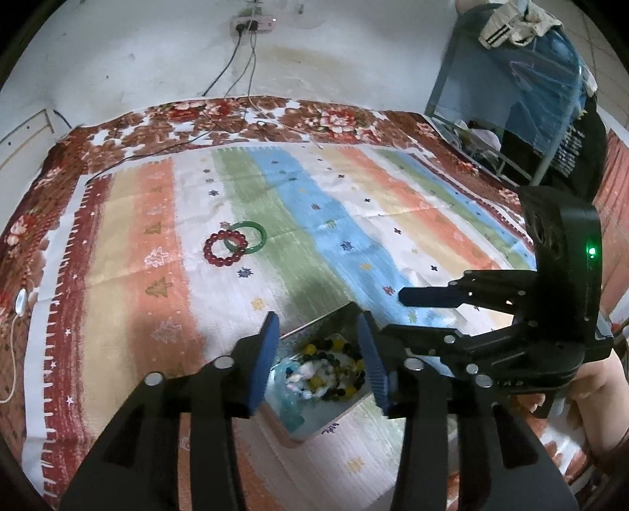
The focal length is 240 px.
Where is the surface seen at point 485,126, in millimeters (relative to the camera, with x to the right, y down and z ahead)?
(1378, -1102, 1411)

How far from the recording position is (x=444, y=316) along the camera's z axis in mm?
355

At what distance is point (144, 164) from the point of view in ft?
1.654

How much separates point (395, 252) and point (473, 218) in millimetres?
434

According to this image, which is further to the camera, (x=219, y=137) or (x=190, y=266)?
(x=219, y=137)

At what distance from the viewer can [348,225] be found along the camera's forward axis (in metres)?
0.482

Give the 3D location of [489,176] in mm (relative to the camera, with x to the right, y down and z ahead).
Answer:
(883, -430, 966)

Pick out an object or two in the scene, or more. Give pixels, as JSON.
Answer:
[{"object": "white cable", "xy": [17, 303]}, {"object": "green bangle", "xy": [260, 236]}, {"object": "small open box", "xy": [314, 426]}, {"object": "red bead bracelet", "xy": [225, 249]}]

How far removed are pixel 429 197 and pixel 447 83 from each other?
47.25 inches

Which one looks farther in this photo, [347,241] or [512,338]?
[347,241]

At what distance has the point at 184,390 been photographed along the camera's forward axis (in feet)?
0.198

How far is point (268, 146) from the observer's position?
69.2cm

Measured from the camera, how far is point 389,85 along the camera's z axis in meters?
1.084

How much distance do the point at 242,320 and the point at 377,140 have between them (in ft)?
3.354

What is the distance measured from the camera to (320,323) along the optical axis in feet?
0.829

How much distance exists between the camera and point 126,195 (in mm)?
406

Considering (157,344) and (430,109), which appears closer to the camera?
(157,344)

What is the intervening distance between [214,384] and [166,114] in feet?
3.504
